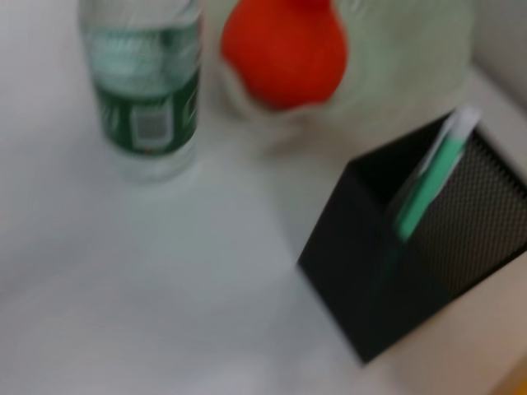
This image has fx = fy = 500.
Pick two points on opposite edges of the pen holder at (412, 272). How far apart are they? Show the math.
True size ≈ 12.3 cm
Edge pixels: (317, 292), (503, 159)
Size in pixels = √((503 - 317)² + (292 - 159)²) = 229 px
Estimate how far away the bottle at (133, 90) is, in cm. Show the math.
True size ≈ 5.5 cm
Edge pixels: (94, 90), (198, 90)
Size in pixels = 198 - 94 = 104 px
Depth = focal length · true size / size in pixels = 500 · 5.5 / 104 = 26.4 cm
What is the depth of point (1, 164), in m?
0.314
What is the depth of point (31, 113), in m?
0.336
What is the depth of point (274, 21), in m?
0.322
